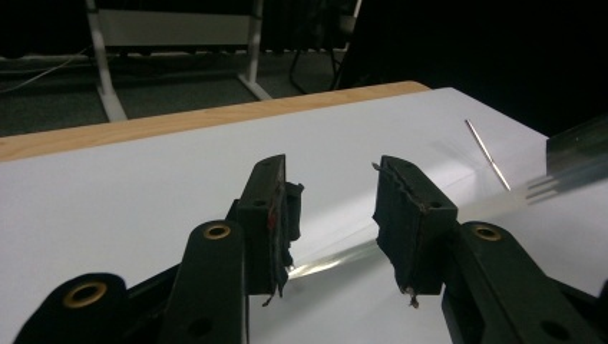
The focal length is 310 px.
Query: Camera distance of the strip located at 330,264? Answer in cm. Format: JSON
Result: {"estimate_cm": 23.2}
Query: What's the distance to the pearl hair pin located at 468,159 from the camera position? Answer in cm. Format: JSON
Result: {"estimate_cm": null}
